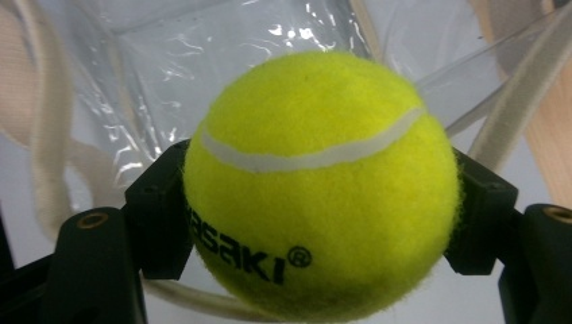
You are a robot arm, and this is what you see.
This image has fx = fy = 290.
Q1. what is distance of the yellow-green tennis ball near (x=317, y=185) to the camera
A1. It's about 58 mm away.

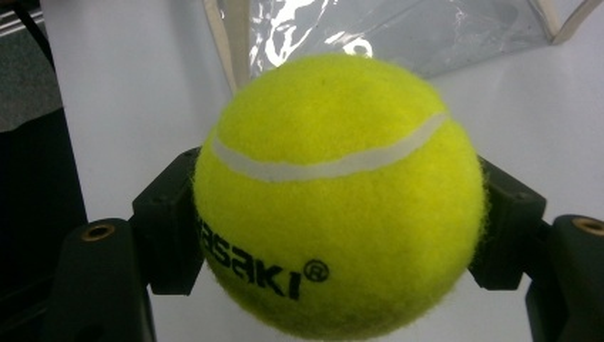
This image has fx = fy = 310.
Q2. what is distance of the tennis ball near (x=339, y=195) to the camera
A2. It's about 57 mm away.

